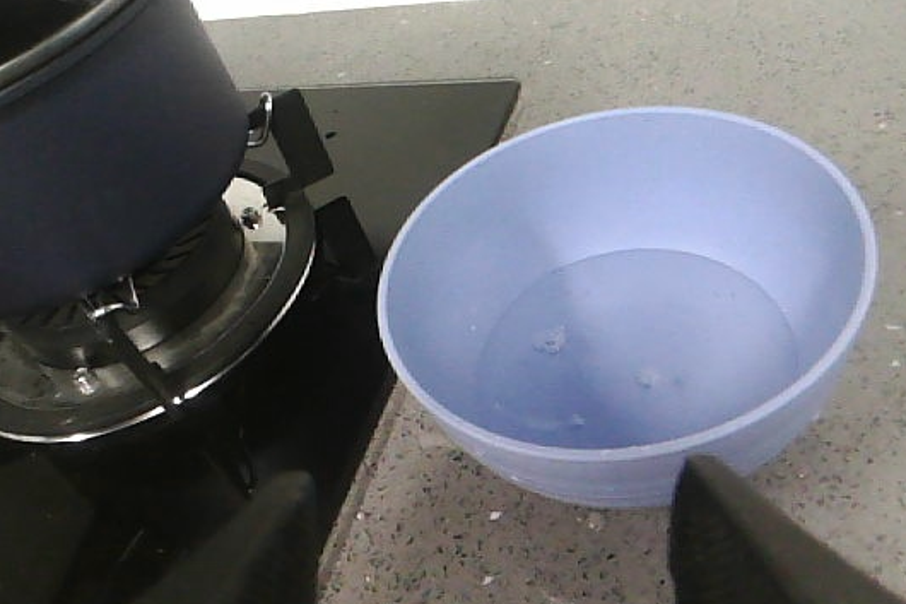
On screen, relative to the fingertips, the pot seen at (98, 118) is higher.
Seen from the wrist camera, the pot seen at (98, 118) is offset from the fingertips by 132mm left.
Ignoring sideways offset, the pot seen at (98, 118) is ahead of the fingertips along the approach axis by 190mm.
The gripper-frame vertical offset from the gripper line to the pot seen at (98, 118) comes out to 27mm up.
